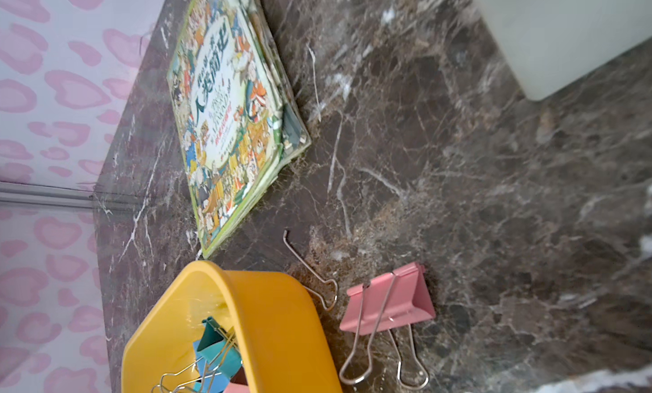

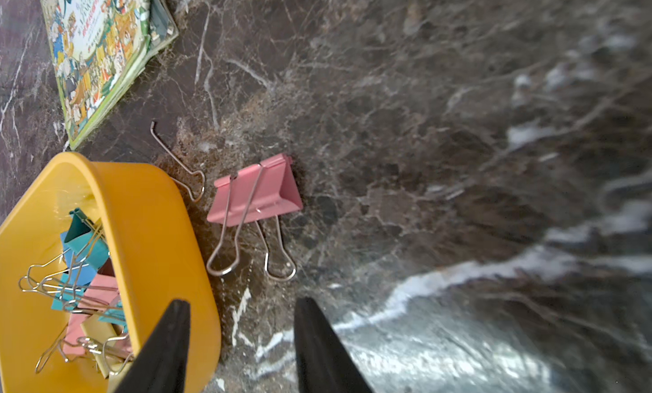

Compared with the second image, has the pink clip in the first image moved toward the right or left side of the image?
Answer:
right
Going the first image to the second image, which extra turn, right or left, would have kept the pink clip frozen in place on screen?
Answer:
left
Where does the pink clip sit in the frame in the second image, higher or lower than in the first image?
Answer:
higher
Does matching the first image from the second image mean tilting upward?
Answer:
yes
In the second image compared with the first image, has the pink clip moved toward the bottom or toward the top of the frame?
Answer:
toward the top
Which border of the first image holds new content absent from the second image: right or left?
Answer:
left
